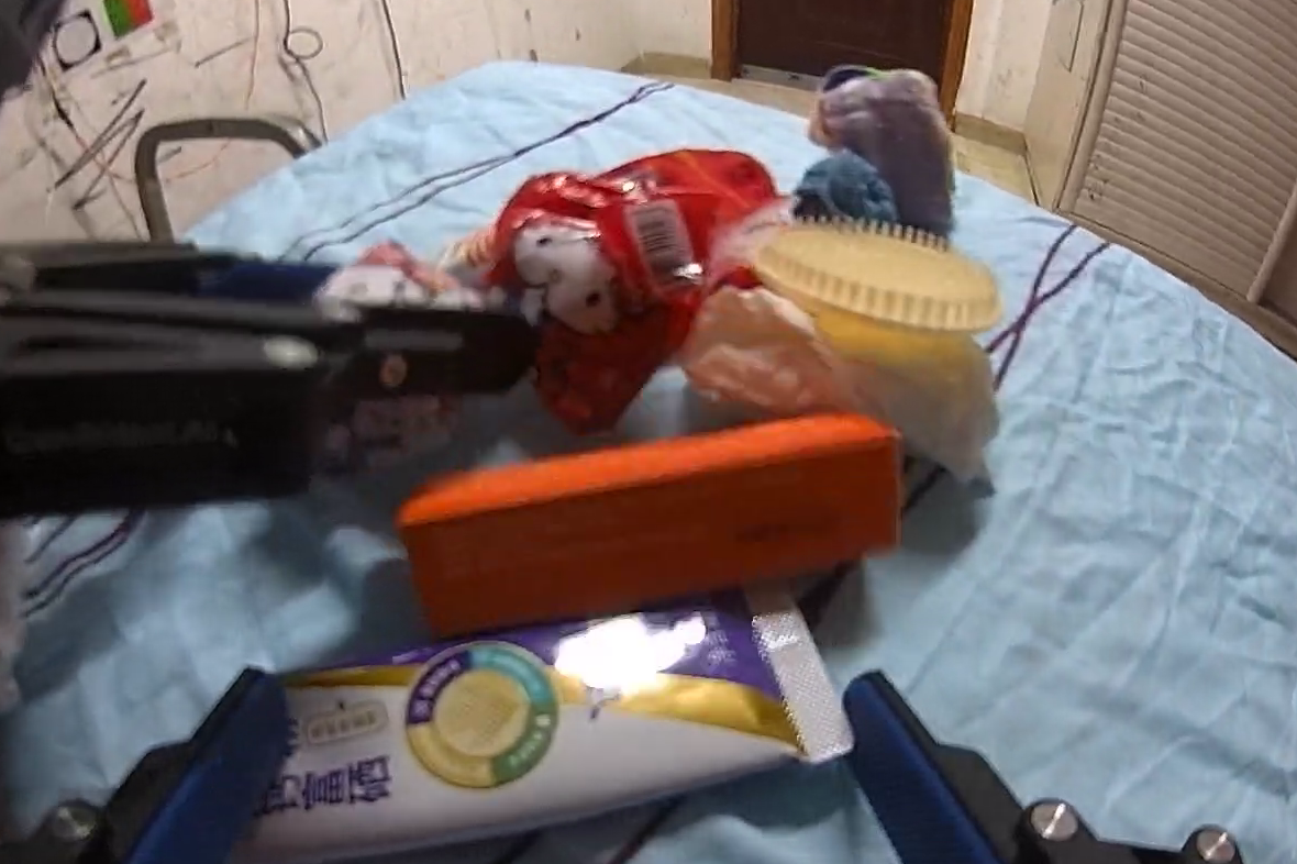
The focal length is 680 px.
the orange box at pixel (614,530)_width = 1.1 inches
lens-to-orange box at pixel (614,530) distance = 4.7 inches
